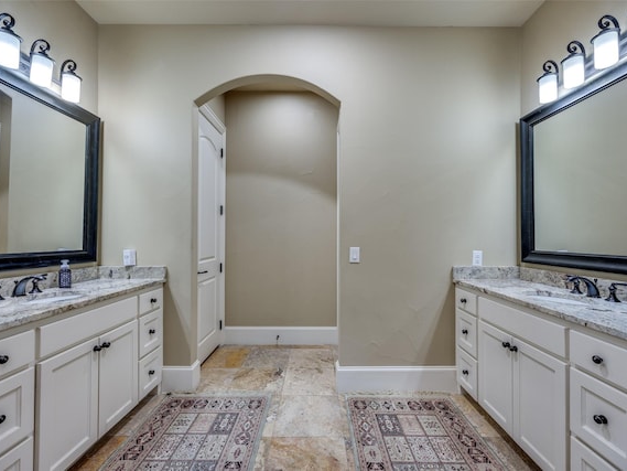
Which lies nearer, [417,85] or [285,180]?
[417,85]

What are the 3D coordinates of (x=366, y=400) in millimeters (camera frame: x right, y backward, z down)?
(381, -2160, 1191)

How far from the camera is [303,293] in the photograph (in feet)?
10.8

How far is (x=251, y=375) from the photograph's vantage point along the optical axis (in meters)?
2.54

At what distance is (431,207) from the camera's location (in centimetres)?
233

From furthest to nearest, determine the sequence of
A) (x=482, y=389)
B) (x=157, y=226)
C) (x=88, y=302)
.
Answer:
(x=157, y=226)
(x=482, y=389)
(x=88, y=302)

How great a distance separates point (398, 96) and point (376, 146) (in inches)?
16.8

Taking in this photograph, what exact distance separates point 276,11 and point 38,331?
2400 mm

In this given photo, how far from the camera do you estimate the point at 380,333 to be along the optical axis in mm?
2311

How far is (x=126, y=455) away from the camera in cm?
163

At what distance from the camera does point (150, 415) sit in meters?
1.97

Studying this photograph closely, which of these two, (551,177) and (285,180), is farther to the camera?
(285,180)

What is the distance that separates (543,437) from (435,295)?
104 centimetres

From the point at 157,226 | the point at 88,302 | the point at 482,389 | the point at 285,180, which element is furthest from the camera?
the point at 285,180

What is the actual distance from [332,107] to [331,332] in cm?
247

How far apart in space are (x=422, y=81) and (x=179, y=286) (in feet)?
8.09

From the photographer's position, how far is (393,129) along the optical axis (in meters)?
2.33

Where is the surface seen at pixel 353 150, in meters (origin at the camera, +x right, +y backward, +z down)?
(0.31, -2.32, -0.65)

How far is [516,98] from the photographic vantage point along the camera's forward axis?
2.35 meters

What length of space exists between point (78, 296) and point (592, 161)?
2998mm

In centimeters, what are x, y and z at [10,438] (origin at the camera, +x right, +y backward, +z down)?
(-115, -114, 77)

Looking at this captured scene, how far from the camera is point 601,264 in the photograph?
1684 millimetres

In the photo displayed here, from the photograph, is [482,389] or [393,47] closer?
[482,389]
